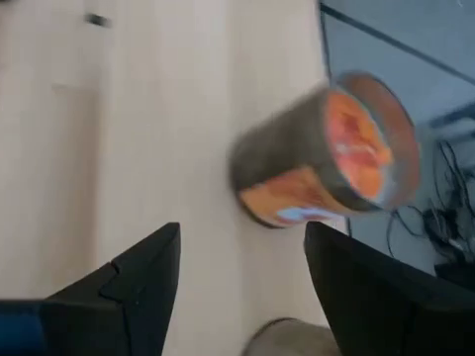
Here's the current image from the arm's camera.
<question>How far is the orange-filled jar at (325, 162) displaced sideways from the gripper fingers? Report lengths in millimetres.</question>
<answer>Right by 42 mm.</answer>
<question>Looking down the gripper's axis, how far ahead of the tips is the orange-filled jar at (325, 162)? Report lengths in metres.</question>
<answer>0.047 m.</answer>
